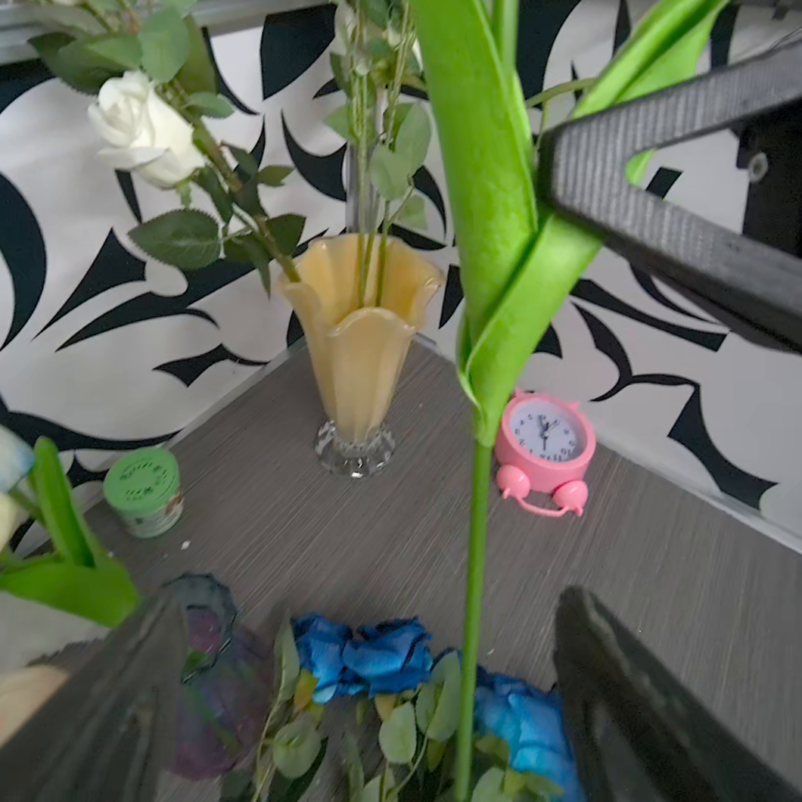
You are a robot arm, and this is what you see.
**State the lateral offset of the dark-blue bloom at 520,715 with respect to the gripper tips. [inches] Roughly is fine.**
4 inches right

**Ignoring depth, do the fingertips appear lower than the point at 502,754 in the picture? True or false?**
false

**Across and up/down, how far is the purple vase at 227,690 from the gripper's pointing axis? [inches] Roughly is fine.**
3 inches left and 10 inches down

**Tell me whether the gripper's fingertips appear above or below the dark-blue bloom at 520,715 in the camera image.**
above

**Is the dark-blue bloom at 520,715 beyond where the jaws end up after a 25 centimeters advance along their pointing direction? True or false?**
false

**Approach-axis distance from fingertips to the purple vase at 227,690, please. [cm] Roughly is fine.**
about 13 centimeters

